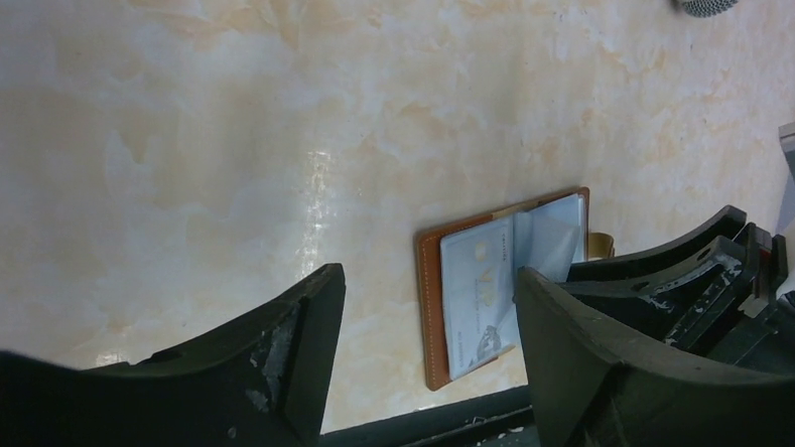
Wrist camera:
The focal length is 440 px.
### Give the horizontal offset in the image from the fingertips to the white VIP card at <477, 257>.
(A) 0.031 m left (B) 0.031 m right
(B) 0.031 m right

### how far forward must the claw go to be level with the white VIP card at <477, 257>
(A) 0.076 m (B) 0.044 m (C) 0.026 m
(A) 0.076 m

